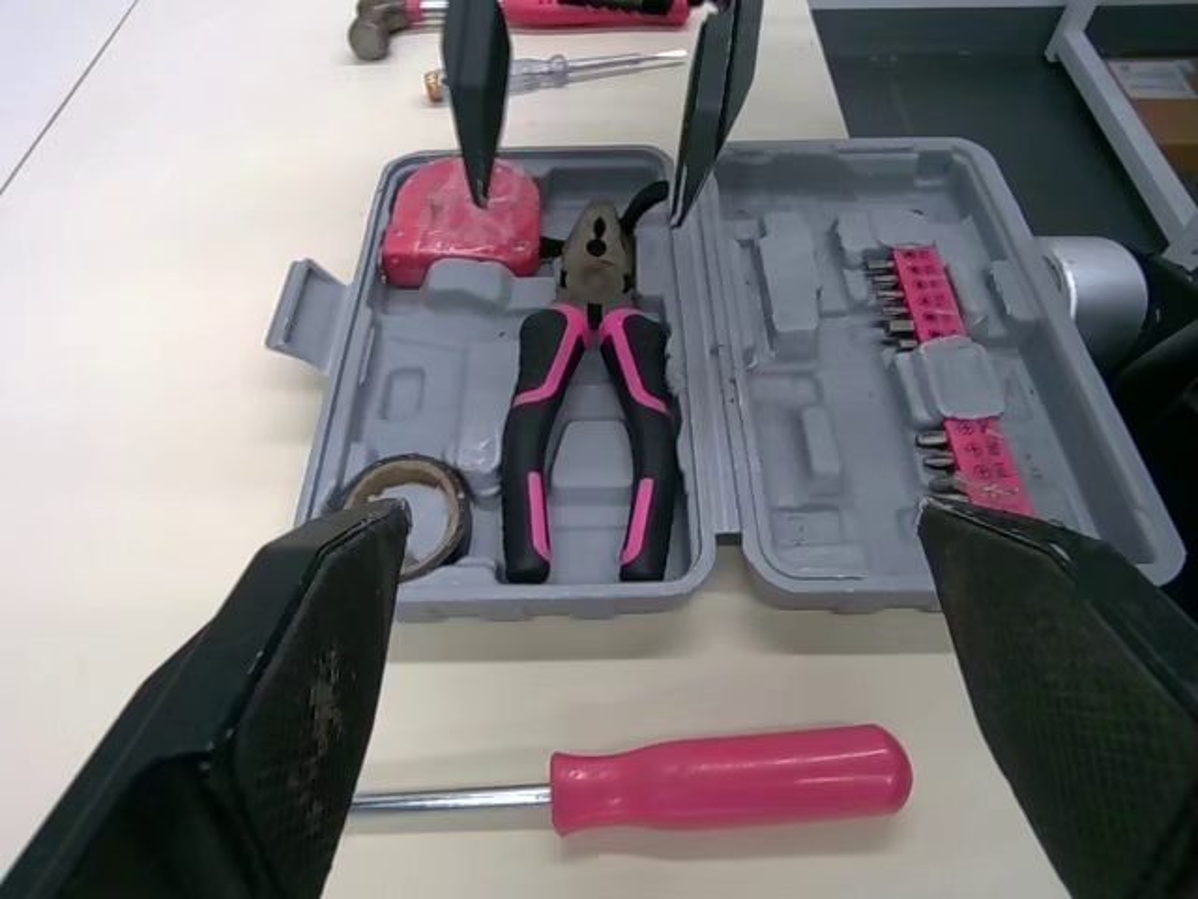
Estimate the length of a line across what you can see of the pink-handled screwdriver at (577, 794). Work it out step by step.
Actual size ≈ 13.4 cm
Endpoints: (369, 812), (910, 766)
Apparent size = √((910 − 369)² + (812 − 766)²) = 543 px
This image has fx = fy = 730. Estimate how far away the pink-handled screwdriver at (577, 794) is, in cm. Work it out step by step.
Distance from the camera = focal length × actual size ÷ apparent size = 730 × 13.4 ÷ 543 = 18.0 cm
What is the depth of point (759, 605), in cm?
21.2
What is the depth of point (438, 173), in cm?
29.1
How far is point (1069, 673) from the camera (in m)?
0.069
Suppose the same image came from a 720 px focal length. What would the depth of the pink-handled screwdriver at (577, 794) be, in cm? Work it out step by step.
Distance from the camera = focal length × actual size ÷ apparent size = 720 × 13.4 ÷ 543 = 17.8 cm
